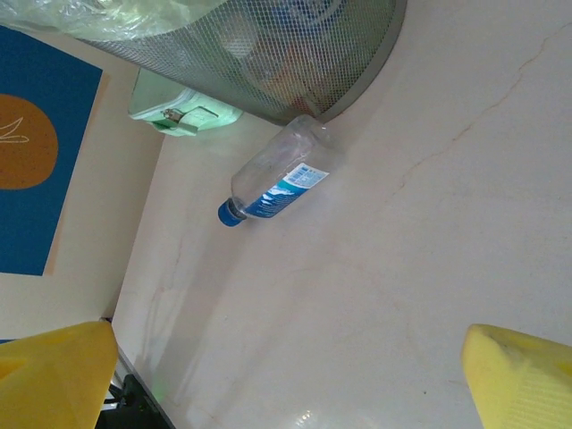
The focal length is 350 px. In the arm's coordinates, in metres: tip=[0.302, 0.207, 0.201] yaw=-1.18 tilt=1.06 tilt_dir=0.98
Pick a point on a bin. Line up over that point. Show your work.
Bin: at (268, 54)
Where the gripper would land: (500, 341)
Gap right in the picture ≈ -0.101 m
Gap up in the picture ≈ 0.221 m
Picture right, in the arm's axes = (cos(yaw), sin(yaw)) = (cos(-1.18), sin(-1.18)) = (0.381, -0.925)
Picture up, in the arm's axes = (-sin(yaw), cos(yaw)) = (0.925, 0.381)
Move = gap right × picture right + gap up × picture up = -0.101 × (0.381, -0.925) + 0.221 × (0.925, 0.381) = (0.166, 0.178) m
Target = tip + move = (0.302, 0.207) + (0.166, 0.178) = (0.468, 0.385) m
Length of the move = √(0.166² + 0.178²) = 0.243 m
Already lined up (within 0.02 m)? 0.243 ≥ 0.02, so no
